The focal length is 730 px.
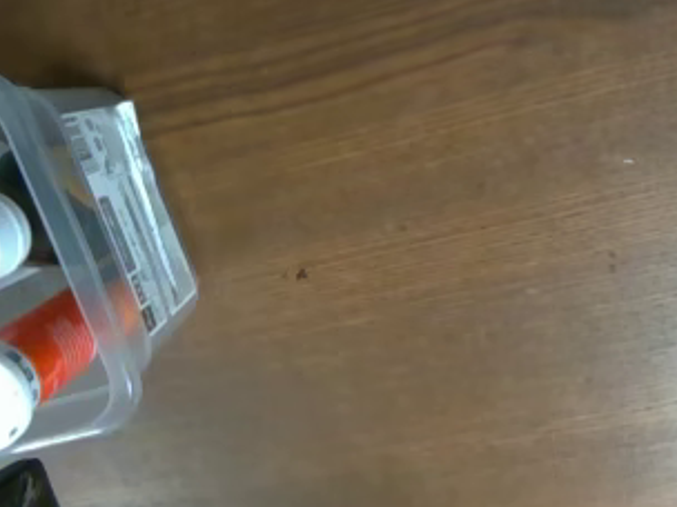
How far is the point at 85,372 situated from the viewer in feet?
0.889

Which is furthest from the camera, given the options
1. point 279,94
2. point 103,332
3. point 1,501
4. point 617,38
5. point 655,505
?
point 655,505

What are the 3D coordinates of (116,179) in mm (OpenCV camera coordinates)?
(-88, -30, 298)

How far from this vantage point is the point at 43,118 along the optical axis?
0.834ft

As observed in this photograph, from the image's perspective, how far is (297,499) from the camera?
380 mm

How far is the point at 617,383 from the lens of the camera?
0.329 m

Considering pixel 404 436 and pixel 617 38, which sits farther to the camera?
pixel 404 436

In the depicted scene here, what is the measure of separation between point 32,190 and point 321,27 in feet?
0.445

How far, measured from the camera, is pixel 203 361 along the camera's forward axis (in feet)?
1.203

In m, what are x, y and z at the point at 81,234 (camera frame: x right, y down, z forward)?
(-0.086, -0.007, 0.253)

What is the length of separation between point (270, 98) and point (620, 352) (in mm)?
196

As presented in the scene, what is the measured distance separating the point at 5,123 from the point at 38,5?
0.386 feet

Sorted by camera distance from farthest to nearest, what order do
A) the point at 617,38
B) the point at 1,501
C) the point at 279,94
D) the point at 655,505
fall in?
the point at 655,505
the point at 279,94
the point at 617,38
the point at 1,501

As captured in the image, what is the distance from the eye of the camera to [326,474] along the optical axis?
372 mm

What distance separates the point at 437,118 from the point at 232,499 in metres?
0.225

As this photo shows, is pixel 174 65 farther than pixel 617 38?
Yes

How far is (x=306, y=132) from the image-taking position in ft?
1.059

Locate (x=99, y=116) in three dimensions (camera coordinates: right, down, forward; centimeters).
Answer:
(-9.6, -5.5, 29.9)

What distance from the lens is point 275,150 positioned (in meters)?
0.328

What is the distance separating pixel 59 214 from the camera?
24.6cm

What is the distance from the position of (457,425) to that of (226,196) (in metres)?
0.156

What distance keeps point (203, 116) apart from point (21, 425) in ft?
0.519

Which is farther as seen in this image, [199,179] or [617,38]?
[199,179]
